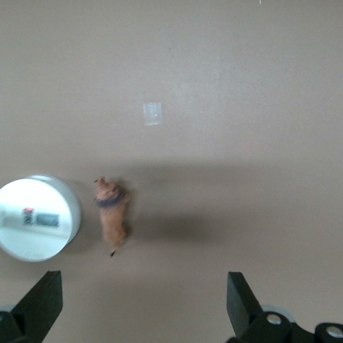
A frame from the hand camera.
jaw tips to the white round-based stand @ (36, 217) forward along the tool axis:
0.23 m
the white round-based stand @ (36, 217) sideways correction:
0.17 m to the left
